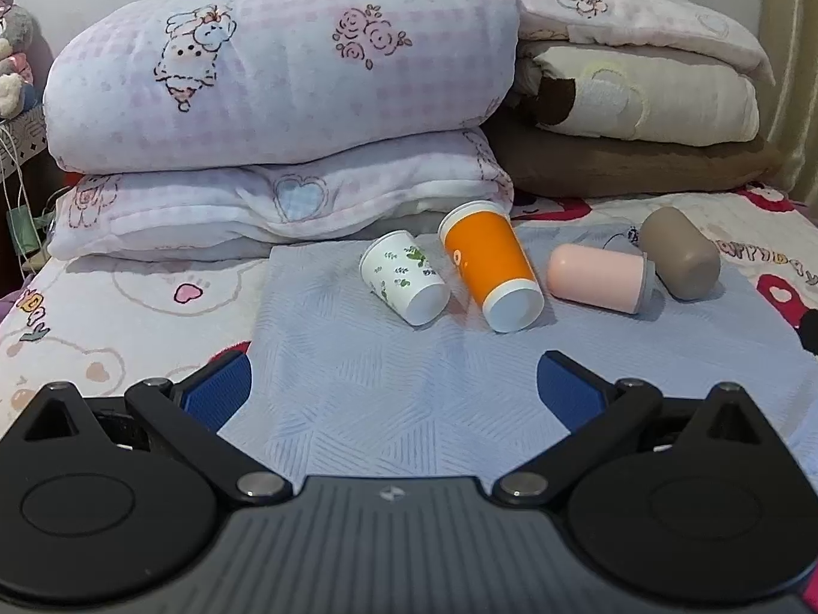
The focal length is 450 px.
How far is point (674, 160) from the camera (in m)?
0.671
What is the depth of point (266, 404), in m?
0.369
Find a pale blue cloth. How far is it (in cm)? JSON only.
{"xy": [355, 392], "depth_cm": 37.8}
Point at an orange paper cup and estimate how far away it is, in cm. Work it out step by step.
Position in the image: (478, 238)
Opposite edges: (464, 280), (523, 251)
Span in pixels = sqrt((523 - 464)^2 + (280 - 251)^2) = 66 px
Actual span: about 6.8 cm
Depth = focal length * actual span / span in pixels = 450 * 6.8 / 66 = 46.4 cm
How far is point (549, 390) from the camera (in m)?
0.127
